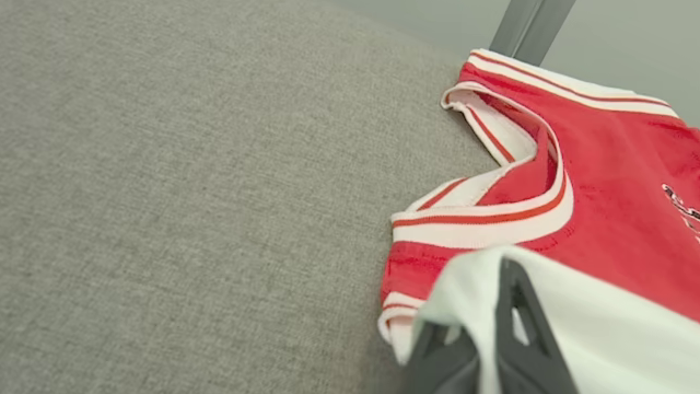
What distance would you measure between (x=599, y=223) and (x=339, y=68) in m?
0.165

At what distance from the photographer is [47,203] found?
195 millimetres

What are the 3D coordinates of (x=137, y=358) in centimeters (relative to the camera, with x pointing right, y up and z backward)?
(-5.9, -4.6, -16.2)

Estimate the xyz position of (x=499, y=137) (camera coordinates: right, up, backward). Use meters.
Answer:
(0.082, 0.033, -0.289)

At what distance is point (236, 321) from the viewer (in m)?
0.176

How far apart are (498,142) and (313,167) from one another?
4.24 inches

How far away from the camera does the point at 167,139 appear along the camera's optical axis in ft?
0.757

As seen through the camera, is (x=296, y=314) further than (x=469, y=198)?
No

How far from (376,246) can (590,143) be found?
16.8 centimetres

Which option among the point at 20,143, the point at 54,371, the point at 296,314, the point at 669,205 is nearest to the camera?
the point at 54,371

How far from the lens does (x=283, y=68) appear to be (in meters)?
0.294

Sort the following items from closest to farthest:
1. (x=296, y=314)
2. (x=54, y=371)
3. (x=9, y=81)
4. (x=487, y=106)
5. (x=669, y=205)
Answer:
(x=54, y=371)
(x=296, y=314)
(x=9, y=81)
(x=669, y=205)
(x=487, y=106)

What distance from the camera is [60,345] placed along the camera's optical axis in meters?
0.161

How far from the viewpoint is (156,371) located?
0.161m

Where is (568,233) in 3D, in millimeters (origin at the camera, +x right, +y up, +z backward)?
(101, -16, -236)

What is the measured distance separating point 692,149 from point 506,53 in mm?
402

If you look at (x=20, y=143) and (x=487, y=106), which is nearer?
(x=20, y=143)

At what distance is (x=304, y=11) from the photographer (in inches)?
14.18

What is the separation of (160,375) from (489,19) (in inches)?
25.46

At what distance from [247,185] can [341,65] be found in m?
0.122

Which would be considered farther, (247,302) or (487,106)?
(487,106)

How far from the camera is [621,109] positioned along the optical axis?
346 millimetres

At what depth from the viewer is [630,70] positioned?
68.8 centimetres
